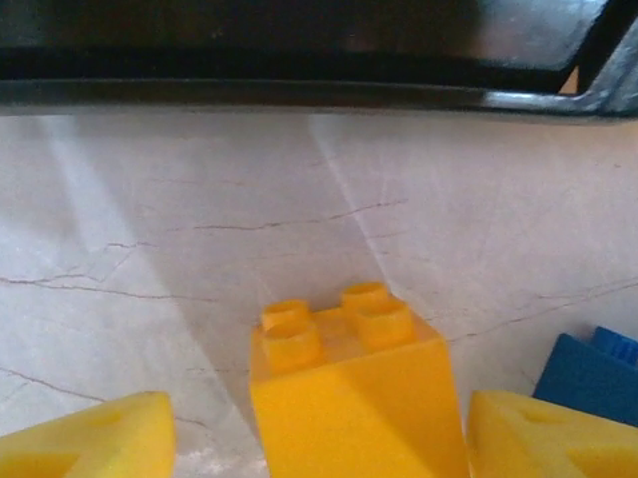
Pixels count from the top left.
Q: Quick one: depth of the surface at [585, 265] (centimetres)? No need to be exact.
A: About 12 centimetres.
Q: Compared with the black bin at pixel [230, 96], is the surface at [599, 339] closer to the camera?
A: No.
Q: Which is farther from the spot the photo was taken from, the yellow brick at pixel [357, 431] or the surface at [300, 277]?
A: The surface at [300, 277].
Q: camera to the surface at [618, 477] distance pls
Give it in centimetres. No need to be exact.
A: About 7 centimetres.
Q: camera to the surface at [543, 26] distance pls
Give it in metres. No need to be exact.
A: About 0.07 metres.
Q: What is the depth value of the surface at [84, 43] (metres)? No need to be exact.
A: About 0.07 metres.
